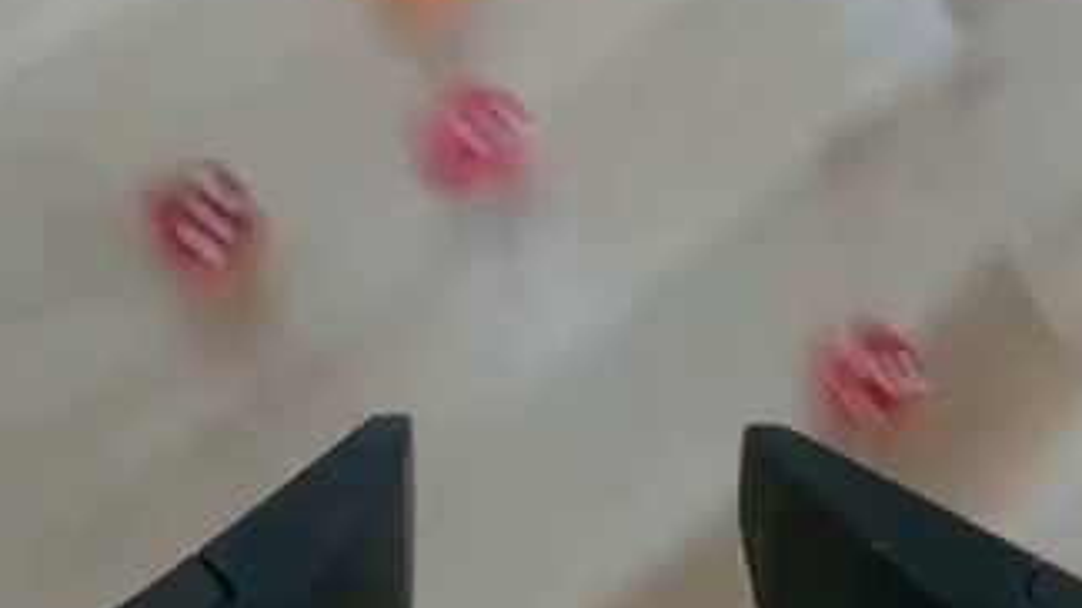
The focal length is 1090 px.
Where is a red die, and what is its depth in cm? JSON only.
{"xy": [475, 131], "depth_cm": 19.6}
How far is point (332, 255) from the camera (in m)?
0.19
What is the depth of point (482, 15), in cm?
19.8
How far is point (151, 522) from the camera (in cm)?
17.3
